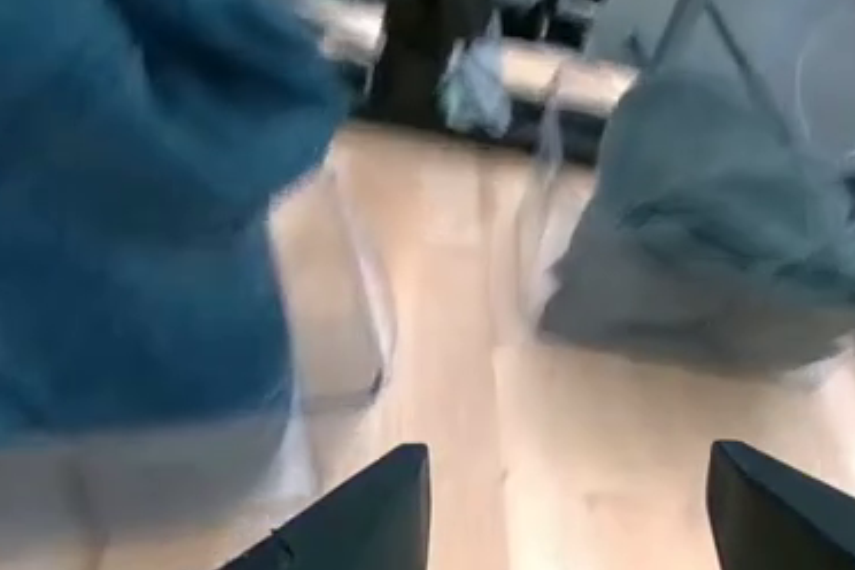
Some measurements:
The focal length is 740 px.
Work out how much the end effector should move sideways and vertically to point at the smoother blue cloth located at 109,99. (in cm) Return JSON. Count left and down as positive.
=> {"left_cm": 11.9, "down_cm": -4.8}
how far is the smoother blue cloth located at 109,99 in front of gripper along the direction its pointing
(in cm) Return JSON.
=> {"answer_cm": 12.1}
